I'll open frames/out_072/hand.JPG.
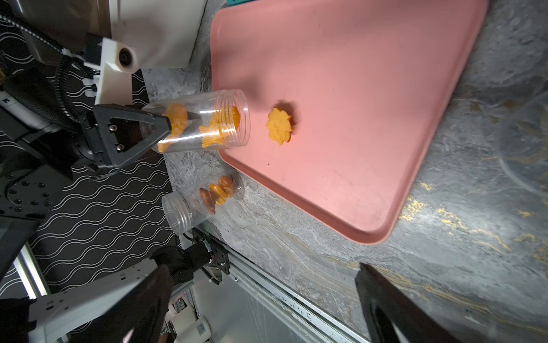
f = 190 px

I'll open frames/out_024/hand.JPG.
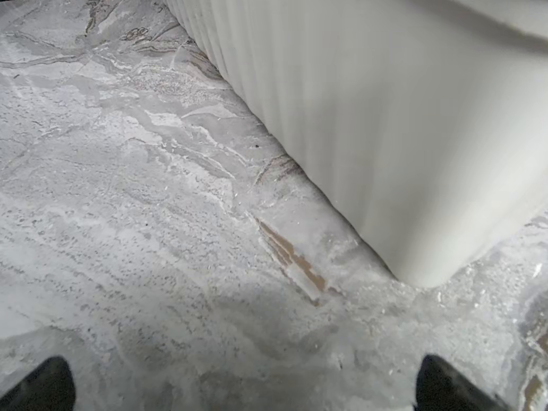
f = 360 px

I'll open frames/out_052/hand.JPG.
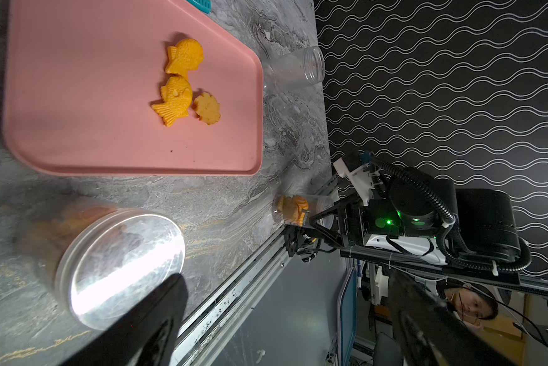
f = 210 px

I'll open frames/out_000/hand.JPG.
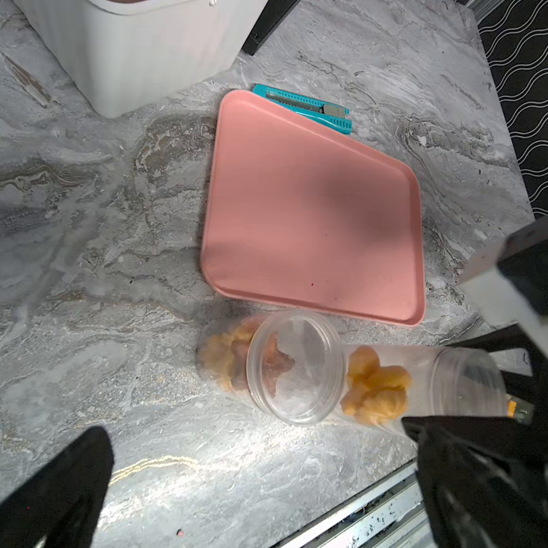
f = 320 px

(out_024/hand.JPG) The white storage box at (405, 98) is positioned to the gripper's right.
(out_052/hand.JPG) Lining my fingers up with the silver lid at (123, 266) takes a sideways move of 3.9 in to the left.
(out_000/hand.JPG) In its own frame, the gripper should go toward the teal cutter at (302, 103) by 1.8 in to the right and 3.1 in up.
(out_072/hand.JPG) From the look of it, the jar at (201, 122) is 8.6 in from the camera.
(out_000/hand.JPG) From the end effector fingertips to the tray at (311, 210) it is 12.2 in.
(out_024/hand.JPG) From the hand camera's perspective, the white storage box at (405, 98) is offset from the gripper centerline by 2.5 in up.
